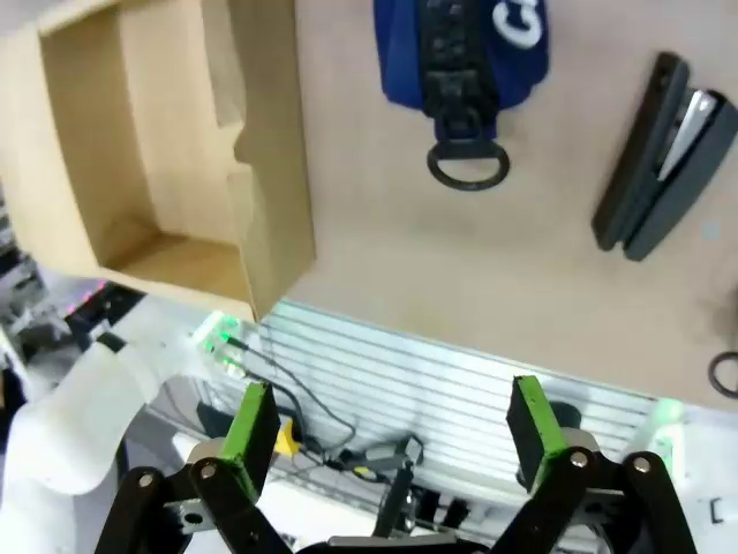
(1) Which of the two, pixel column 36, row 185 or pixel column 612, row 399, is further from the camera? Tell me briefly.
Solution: Pixel column 612, row 399, by depth.
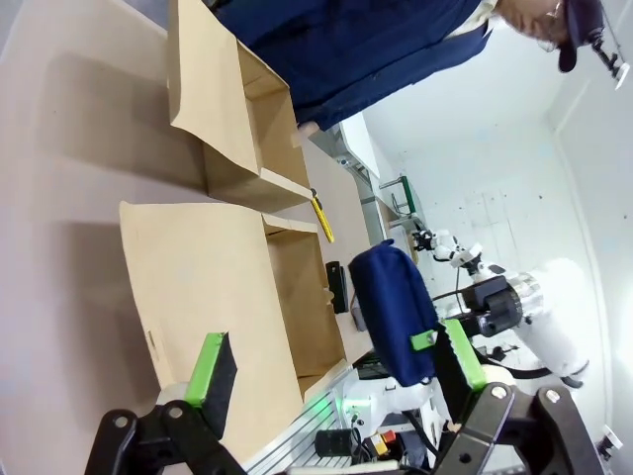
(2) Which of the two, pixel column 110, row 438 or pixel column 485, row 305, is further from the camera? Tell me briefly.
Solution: Pixel column 485, row 305, by depth.
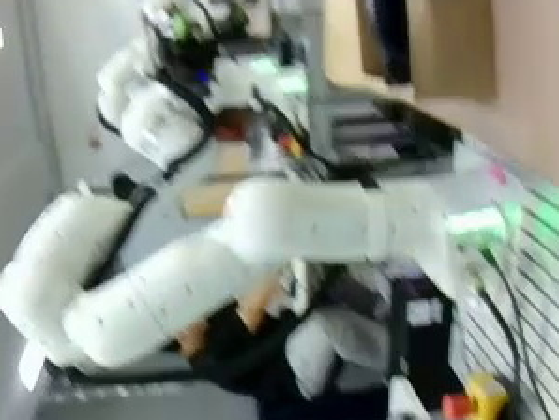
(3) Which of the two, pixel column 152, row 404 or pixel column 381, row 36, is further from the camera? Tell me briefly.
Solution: Pixel column 152, row 404, by depth.
